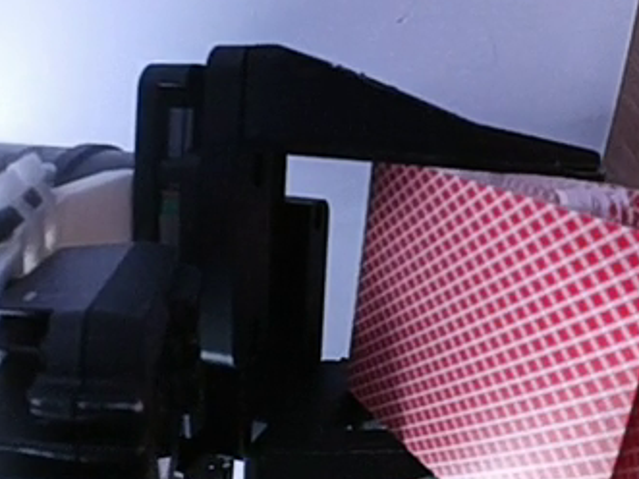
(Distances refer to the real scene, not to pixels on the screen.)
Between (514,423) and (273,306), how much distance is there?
0.269 feet

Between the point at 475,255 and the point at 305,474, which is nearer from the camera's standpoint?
the point at 475,255

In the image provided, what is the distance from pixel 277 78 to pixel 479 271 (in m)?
0.057

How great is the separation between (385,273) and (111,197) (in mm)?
62

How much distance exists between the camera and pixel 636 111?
445 millimetres

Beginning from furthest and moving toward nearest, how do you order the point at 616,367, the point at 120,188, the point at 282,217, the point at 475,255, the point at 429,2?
the point at 429,2 → the point at 282,217 → the point at 120,188 → the point at 475,255 → the point at 616,367

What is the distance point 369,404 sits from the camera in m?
0.155

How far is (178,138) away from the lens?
0.465 feet

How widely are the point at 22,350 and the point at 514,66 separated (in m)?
0.519

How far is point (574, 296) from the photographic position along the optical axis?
0.099m

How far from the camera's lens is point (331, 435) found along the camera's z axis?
0.509 feet

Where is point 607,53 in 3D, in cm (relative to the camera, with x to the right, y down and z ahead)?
(24.6, -15.8, 50.8)

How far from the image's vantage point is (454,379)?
0.417 feet

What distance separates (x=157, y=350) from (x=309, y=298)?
11.7 cm

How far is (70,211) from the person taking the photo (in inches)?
4.67

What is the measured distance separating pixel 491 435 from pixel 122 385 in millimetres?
77

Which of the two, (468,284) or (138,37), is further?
(138,37)

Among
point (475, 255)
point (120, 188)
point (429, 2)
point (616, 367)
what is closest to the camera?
point (616, 367)

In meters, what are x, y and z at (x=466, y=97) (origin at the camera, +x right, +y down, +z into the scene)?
(0.126, -0.122, 0.546)

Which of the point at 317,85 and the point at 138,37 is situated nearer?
the point at 317,85

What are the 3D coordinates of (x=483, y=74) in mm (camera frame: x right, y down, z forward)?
(139, -140, 531)

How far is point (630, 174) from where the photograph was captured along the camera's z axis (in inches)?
18.09

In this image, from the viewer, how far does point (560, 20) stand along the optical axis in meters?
0.495
